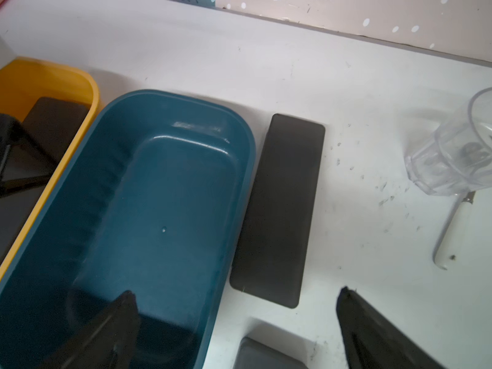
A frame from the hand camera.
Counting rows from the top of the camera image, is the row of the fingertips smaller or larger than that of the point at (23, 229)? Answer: The row number is larger for the fingertips.
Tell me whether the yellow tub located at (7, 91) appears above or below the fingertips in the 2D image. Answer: The yellow tub located at (7, 91) appears above the fingertips in the 2D image.
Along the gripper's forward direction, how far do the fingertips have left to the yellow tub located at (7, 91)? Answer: 20.7 cm along the approach axis.
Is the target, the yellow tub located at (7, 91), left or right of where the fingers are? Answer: Left.
